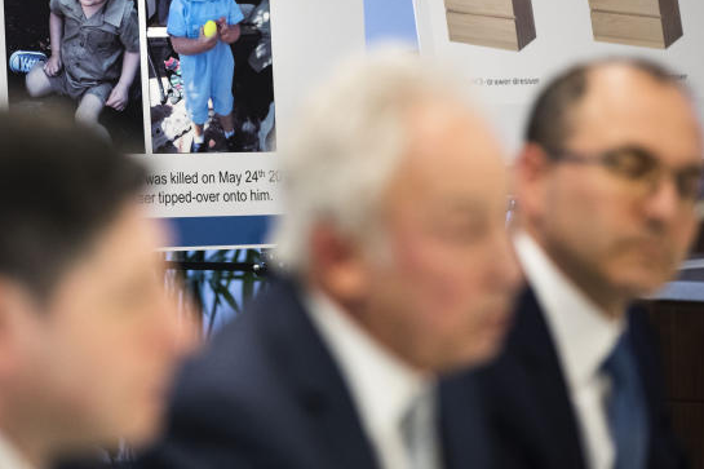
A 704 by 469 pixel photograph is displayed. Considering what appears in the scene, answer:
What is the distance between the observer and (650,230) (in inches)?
128

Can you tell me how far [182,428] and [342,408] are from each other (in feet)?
0.47

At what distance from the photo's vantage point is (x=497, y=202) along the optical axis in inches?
94.6

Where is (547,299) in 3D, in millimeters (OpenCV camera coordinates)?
(242, 80, 3245)

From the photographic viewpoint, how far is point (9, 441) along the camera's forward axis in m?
1.72

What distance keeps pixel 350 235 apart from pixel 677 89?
1.13 metres

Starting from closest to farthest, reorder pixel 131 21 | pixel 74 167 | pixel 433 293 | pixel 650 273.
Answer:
pixel 74 167 → pixel 433 293 → pixel 650 273 → pixel 131 21

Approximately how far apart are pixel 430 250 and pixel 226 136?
4.37m

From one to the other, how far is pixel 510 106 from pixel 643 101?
3.44m

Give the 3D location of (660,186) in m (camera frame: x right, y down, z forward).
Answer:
(0.38, -0.06, 3.25)

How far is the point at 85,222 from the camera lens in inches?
66.9

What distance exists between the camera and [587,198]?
3.25m

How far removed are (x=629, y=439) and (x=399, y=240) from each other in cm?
97

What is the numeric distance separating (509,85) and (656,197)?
346 cm

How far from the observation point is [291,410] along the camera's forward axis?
7.38 feet

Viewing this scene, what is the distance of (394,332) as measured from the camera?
236 cm

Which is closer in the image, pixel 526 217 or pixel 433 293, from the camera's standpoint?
pixel 433 293

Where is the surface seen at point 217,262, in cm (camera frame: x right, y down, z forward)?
(-37, 8, 714)

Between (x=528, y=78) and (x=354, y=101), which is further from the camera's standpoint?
(x=528, y=78)

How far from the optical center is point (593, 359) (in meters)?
3.28

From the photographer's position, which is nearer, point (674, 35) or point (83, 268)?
point (83, 268)

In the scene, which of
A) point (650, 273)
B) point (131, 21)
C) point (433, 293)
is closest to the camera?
point (433, 293)

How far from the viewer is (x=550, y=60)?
671 cm
